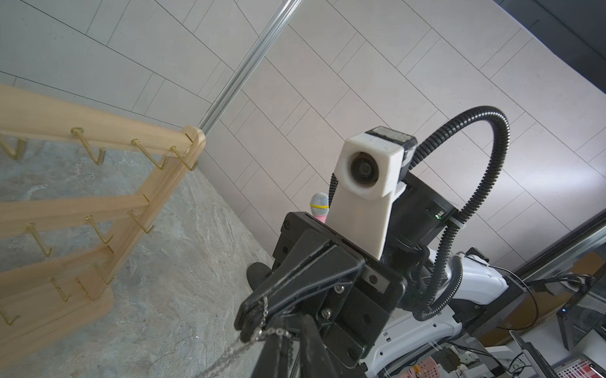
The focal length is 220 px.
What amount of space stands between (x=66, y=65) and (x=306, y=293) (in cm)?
62.1

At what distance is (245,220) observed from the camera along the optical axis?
802 millimetres

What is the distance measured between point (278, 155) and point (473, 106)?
0.58 metres

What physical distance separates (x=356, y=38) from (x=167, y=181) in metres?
0.69

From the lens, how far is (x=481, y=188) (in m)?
0.19

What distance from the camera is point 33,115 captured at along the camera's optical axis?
11.8cm

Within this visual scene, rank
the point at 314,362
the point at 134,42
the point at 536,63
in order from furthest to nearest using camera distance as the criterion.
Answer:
the point at 536,63, the point at 134,42, the point at 314,362

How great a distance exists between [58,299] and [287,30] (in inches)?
32.17

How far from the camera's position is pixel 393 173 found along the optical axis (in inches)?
5.68

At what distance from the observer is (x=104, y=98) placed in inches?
20.10

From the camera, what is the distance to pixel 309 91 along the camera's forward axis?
0.73 meters

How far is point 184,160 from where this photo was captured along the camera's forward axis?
0.24m

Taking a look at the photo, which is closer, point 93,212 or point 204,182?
point 93,212

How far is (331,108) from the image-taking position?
71.7 centimetres

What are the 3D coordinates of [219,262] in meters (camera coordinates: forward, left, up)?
(0.530, 0.207, -0.172)

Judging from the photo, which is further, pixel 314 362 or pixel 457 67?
pixel 457 67

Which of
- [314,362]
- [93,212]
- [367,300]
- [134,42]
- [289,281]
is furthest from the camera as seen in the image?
[134,42]

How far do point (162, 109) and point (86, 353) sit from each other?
1.939ft

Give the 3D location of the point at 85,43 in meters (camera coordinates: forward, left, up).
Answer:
(0.423, 0.425, 0.266)

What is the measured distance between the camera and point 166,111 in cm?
66.2

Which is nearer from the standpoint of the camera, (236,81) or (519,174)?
(519,174)

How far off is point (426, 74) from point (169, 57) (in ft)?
2.29

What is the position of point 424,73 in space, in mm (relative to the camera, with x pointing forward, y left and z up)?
(653, -344, 305)
